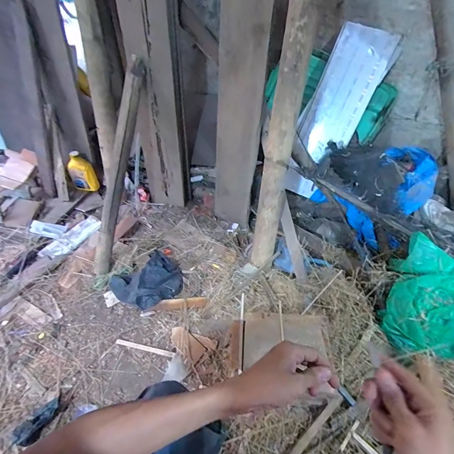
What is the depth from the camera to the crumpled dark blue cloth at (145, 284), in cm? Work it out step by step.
Edges: (118, 300), (178, 265)
Actual span parallel to the image plane ≈ 25.4 cm
Span in pixels = √((178 - 118)² + (300 - 265)²) = 69 px
Focal length ≈ 280 px
Depth = focal length × actual span / span in pixels = 280 × 25.4 / 69 = 103.1 cm
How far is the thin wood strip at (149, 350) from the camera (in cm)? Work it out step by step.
Edges: (115, 341), (174, 355)
Actual span parallel to the image plane ≈ 19.3 cm
Span in pixels = √((174 - 115)² + (355 - 341)²) = 61 px
Depth = focal length × actual span / span in pixels = 280 × 19.3 / 61 = 88.6 cm
